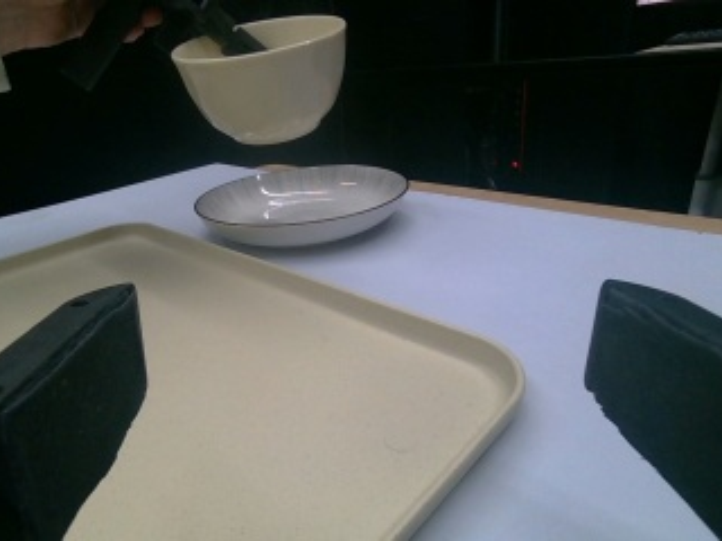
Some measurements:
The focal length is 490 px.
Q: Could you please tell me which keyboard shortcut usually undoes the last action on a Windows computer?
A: Ctrl + Z.
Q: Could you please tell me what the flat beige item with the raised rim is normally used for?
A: It is a tray, normally used for carrying or serving food and dishes.
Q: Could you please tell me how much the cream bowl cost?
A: Sorry, I can't tell its price.
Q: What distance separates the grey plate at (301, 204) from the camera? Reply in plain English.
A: From the viewpoint of this photo, the grey plate at (301, 204) is 461 mm away.
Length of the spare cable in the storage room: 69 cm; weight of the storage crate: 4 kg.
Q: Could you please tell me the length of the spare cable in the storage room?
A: The spare cable in the storage room is 69 cm long.
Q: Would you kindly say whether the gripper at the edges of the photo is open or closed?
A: It is open.
